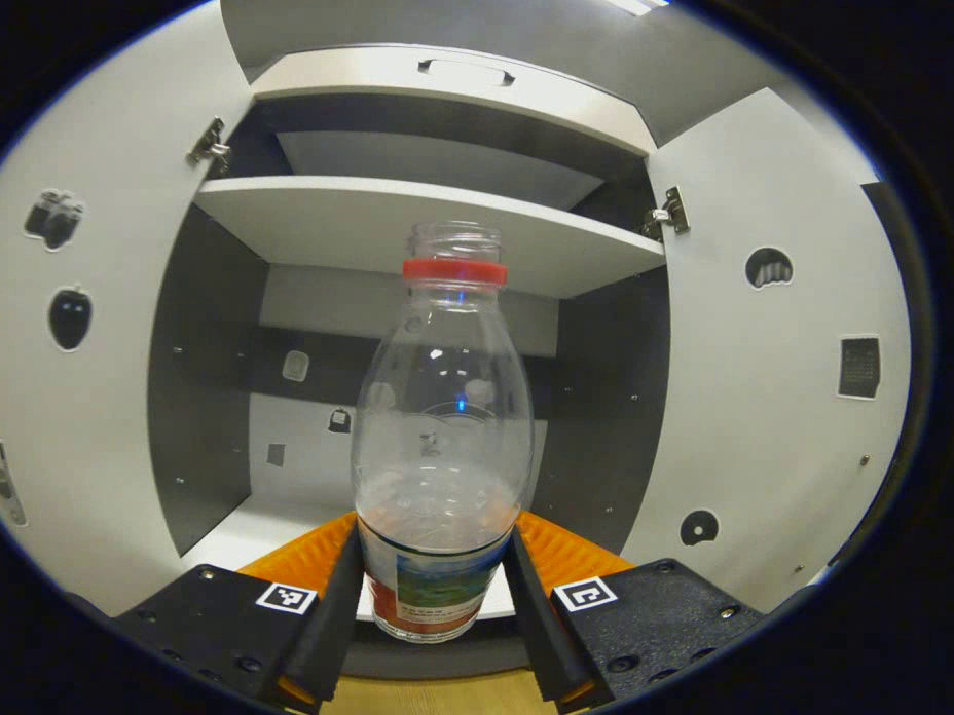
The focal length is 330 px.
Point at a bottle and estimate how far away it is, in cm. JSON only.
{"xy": [442, 425], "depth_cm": 8.9}
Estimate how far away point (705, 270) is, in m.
0.217
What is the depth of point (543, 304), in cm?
53.2
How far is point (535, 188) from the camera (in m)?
0.435
